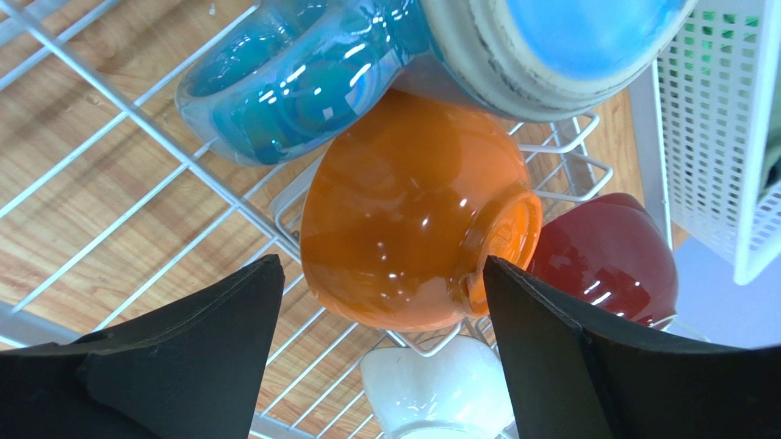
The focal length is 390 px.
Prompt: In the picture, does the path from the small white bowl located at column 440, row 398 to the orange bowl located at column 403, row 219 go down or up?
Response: Up.

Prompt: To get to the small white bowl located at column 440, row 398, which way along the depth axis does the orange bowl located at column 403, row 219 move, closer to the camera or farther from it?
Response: Farther.

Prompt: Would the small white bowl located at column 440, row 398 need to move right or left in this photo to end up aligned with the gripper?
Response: Left.

